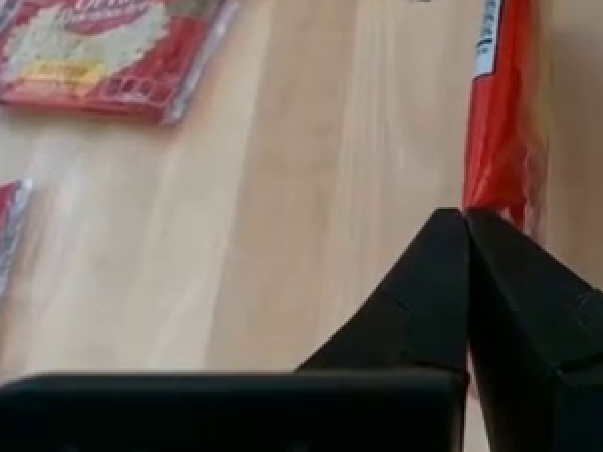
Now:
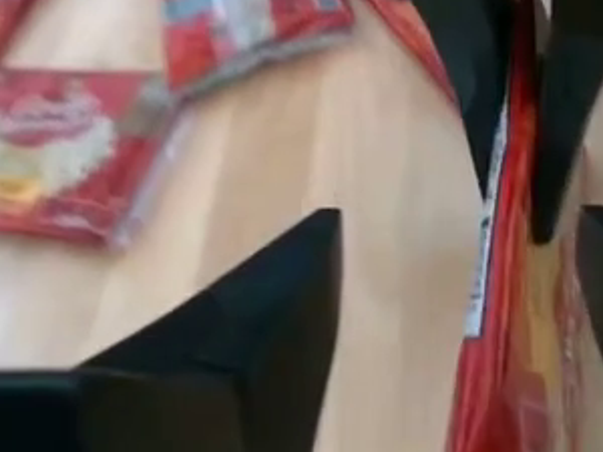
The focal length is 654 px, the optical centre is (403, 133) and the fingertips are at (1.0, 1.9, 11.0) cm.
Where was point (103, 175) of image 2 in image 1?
[158, 55]
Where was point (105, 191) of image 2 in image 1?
[160, 69]
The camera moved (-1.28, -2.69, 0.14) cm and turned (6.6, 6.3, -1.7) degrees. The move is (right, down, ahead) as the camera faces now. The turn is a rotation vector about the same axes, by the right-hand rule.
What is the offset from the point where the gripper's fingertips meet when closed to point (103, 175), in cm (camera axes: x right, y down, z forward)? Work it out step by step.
Same point in image 1: (158, 55)
Lens distortion: small
Corrected for the turn = (158, 55) rotated by (-6.6, -6.3, 1.7) degrees = (76, 120)
Parallax in y = 120 - 175 = -55 px
Pixels from centre = 120 - 133 = -13 px
Depth = (focal length × move down - pixels from centre × move ahead) / parallax = (654 × (-2.69) - (-13) × 0.14) / (-55) = (-1759.26 - (-1.82)) / (-55) = -1757.44 / (-55) = 32.0 cm
Right of the camera = (x - centre x) × depth / focal length = (103 - 403) × 32.0 / 654 = -14.7 cm
Down from the camera = (y - centre y) × depth / focal length = (175 - 133) × 32.0 / 654 = 2.1 cm
Offset = (right, down, depth) - fingertips = (-14.7, 2.1, 32.0) - (1.0, 1.9, 11.0) = (-15.7, 0.2, 21.0) cm
Between the fingers? no
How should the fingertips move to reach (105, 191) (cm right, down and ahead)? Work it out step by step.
Same point in image 1: (160, 69)
Lens distortion: small
Corrected for the turn = (160, 69) rotated by (-6.6, -6.3, 1.7) degrees = (77, 135)
Parallax in y = 135 - 191 = -56 px
Pixels from centre = 135 - 133 = 2 px
Depth = (focal length × move down - pixels from centre × move ahead) / parallax = (654 × (-2.69) - 2 × 0.14) / (-56) = (-1759.26 - 0.28) / (-56) = -1759.54 / (-56) = 31.4 cm
Right of the camera = (x - centre x) × depth / focal length = (105 - 403) × 31.4 / 654 = -14.3 cm
Down from the camera = (y - centre y) × depth / focal length = (191 - 133) × 31.4 / 654 = 2.8 cm
Offset = (right, down, depth) - fingertips = (-14.3, 2.8, 31.4) - (1.0, 1.9, 11.0) = (-15.3, 0.9, 20.4) cm
Between the fingers? no
